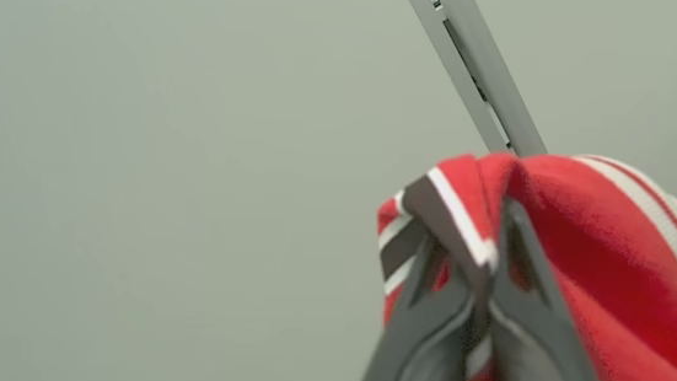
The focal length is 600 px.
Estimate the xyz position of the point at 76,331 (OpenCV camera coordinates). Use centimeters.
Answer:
(-21.3, 11.7, 54.6)

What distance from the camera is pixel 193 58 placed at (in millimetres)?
578

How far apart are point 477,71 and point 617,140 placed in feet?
0.85

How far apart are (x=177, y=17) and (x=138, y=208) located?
0.17 m

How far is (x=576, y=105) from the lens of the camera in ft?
2.57

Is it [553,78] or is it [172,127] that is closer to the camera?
[172,127]

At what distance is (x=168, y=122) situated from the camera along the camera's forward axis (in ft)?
1.88

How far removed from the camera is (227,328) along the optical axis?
0.60 meters

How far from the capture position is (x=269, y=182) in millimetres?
614

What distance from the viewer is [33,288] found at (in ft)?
1.74

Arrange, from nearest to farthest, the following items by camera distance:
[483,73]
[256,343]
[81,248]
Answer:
[81,248]
[256,343]
[483,73]

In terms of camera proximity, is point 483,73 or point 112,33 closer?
point 112,33

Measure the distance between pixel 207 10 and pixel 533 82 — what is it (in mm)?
411

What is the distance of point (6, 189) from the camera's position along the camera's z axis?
0.52 meters

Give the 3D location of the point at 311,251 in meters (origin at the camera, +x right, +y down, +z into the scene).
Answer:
(-0.025, 0.062, 0.632)

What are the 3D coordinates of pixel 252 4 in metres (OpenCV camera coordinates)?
(-0.080, -0.180, 0.601)

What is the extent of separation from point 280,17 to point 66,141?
22.3 centimetres

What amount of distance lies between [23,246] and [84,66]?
153 mm

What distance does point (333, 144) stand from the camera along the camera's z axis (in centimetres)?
64.1

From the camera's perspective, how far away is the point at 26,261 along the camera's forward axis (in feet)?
1.73

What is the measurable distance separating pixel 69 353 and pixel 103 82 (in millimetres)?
227

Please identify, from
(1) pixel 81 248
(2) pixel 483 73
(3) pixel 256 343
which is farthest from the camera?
(2) pixel 483 73

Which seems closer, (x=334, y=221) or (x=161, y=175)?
(x=161, y=175)
